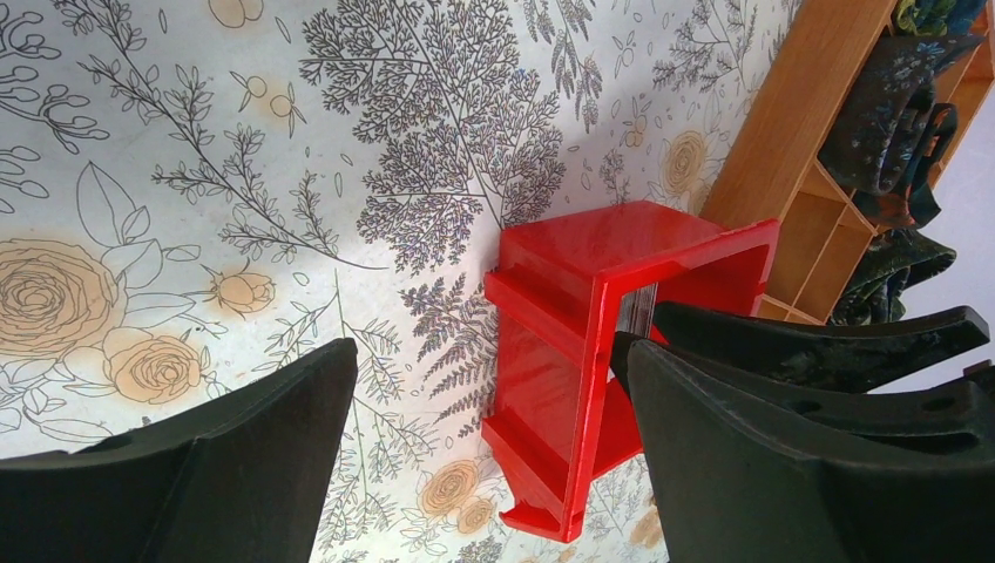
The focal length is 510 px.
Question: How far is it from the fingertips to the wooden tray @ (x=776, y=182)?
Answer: Around 0.240 meters to the wooden tray @ (x=776, y=182).

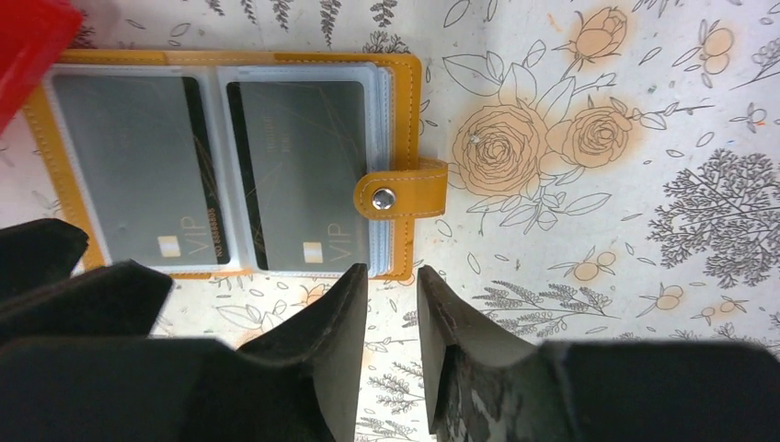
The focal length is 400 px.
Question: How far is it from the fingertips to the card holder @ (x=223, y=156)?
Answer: Around 0.087 meters to the card holder @ (x=223, y=156).

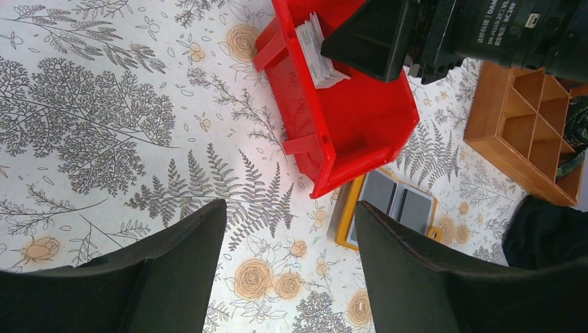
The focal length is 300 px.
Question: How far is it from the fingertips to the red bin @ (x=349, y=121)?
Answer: Around 0.225 meters to the red bin @ (x=349, y=121).

